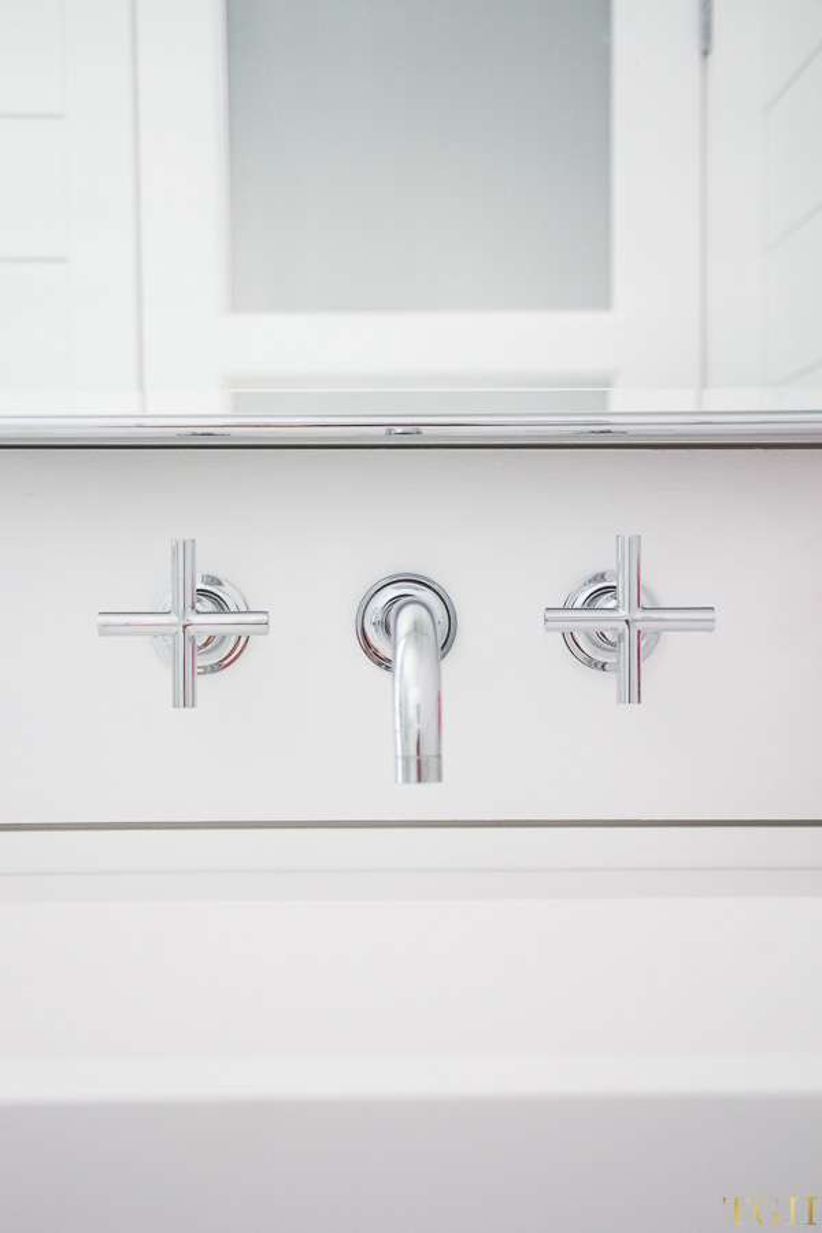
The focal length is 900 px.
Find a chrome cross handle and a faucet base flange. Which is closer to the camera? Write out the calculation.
Chrome cross handle: pixel (191, 624), depth ≈ 43.0 cm
Faucet base flange: pixel (602, 640), depth ≈ 50.5 cm
Compare the depths: 43.0 < 50.5
Closer to the camera: chrome cross handle
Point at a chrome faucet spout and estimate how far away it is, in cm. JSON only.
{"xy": [414, 665], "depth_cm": 40.0}
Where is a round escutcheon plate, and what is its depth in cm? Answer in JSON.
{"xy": [208, 644], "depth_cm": 50.5}
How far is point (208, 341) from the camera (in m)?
0.510
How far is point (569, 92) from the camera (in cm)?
50.6
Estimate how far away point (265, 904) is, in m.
0.508
